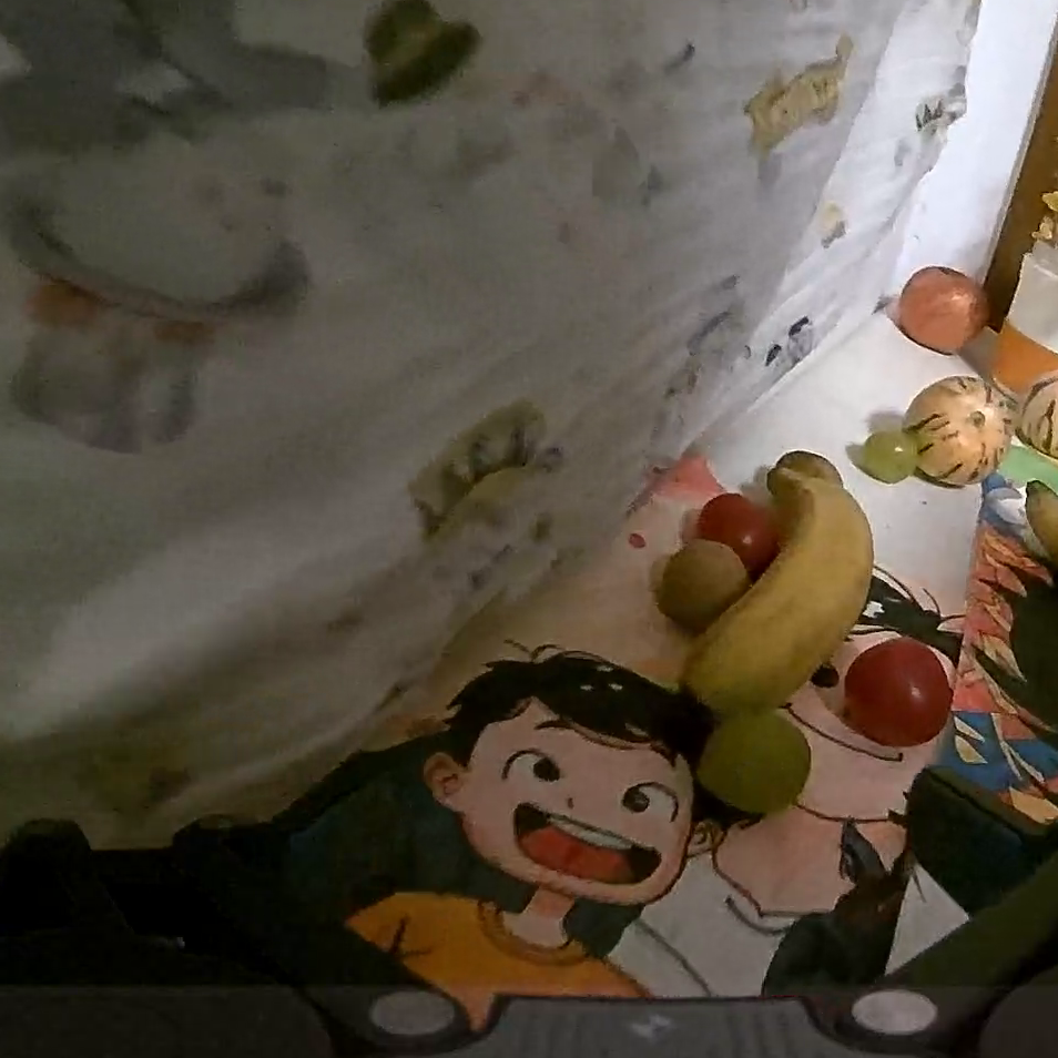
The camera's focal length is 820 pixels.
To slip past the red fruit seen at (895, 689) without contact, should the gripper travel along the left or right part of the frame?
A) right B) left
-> B
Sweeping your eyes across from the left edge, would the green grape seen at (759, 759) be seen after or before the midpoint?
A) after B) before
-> A
